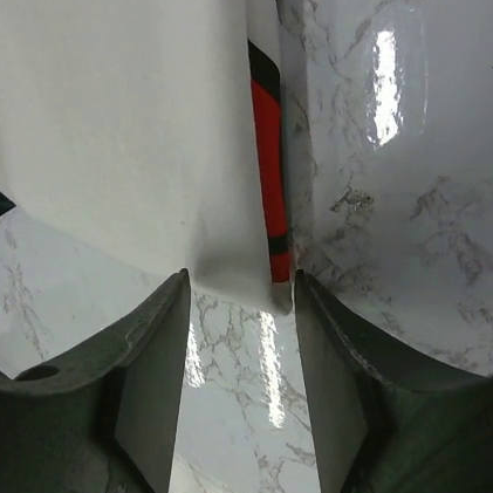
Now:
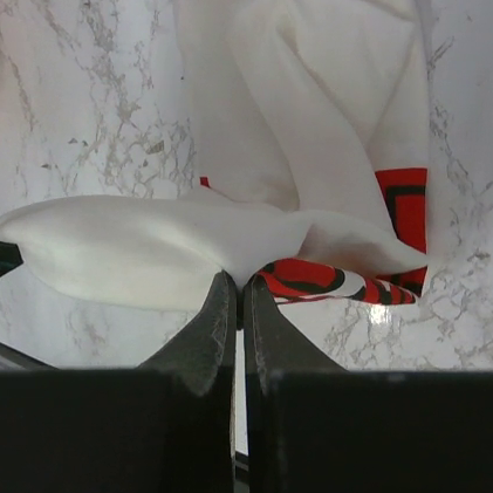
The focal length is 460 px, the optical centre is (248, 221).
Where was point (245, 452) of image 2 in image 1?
on the gripper
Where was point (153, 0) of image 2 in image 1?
out of view
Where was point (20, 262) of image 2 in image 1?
moved
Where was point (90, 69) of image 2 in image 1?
out of view
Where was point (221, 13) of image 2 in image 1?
out of view
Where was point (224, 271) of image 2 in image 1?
moved
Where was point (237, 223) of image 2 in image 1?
moved
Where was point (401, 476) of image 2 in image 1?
on the gripper
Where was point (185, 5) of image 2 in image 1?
out of view
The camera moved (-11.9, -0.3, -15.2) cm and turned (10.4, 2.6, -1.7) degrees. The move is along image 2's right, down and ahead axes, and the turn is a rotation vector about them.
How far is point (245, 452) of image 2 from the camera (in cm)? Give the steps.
Match in image 1: it moves with the camera, so can't triangulate
Estimated depth: about 5.6 cm
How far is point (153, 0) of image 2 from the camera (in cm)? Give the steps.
Match in image 1: out of view, so can't triangulate
Estimated depth: about 38.4 cm
